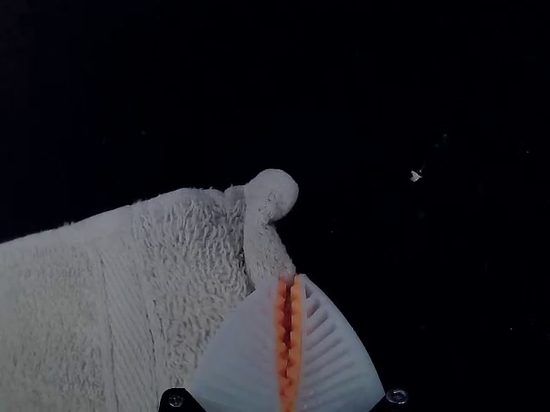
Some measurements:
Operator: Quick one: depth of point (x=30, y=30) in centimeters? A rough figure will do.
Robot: 20
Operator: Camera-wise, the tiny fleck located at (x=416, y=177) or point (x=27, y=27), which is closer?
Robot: tiny fleck located at (x=416, y=177)
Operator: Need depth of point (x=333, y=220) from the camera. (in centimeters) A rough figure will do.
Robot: 12
